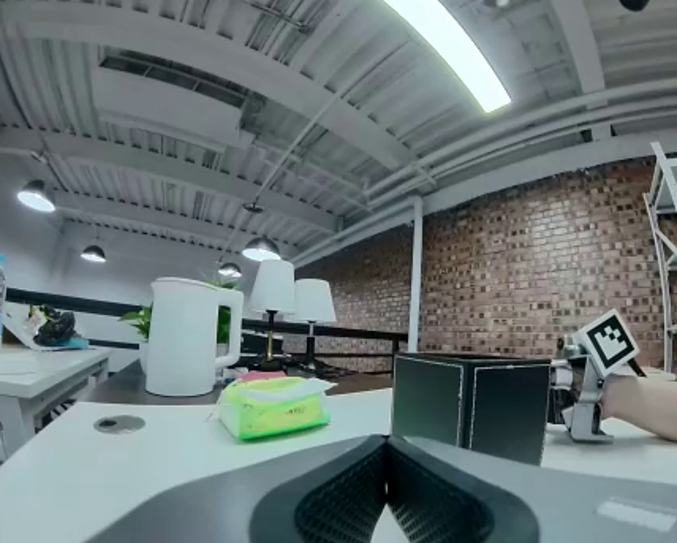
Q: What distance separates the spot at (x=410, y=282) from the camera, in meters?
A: 2.984 meters
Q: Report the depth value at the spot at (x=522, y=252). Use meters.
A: 1.959 meters
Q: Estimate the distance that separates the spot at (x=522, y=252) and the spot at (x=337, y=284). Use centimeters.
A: 290.9 centimeters
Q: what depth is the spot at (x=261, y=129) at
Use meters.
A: 2.668 meters
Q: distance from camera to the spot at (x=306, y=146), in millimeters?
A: 2936 millimeters
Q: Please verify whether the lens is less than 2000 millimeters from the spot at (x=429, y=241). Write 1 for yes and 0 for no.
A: 0
